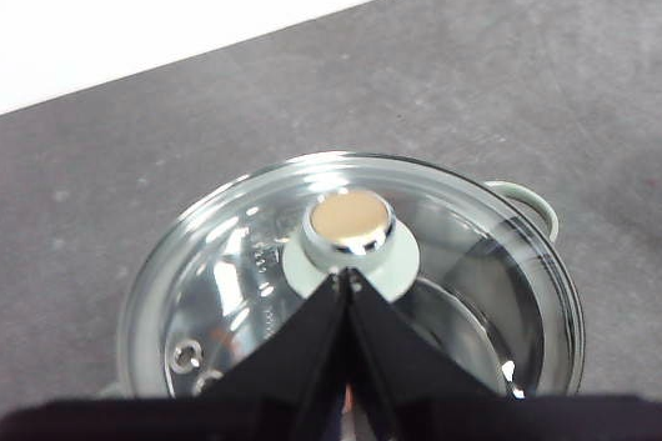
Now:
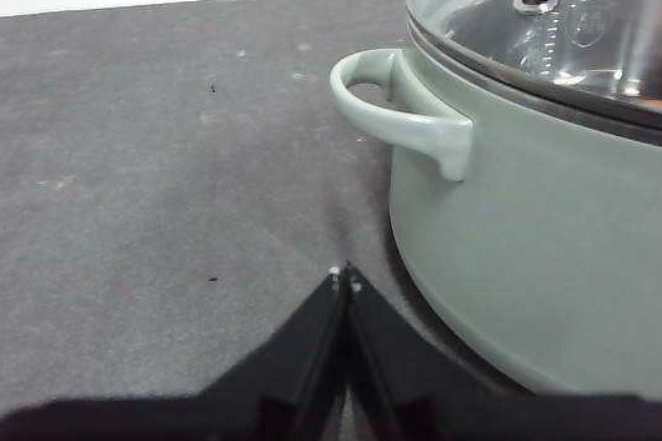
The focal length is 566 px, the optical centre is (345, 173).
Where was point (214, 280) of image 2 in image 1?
out of view
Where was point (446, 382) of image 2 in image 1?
on the gripper
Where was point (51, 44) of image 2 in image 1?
out of view
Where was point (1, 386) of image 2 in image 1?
out of view
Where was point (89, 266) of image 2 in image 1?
out of view
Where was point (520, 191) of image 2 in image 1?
out of view
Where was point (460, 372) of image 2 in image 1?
on the gripper
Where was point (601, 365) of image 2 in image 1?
out of view
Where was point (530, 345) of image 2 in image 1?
out of view
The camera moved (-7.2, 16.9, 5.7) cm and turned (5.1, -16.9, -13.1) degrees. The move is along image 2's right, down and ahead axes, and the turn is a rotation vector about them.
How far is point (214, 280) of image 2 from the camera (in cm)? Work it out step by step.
In image 1: out of view, so can't triangulate
Depth by eye ≈ 30.6 cm
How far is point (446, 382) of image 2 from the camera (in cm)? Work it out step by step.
In image 1: it moves with the camera, so can't triangulate
Depth by eye ≈ 8.2 cm
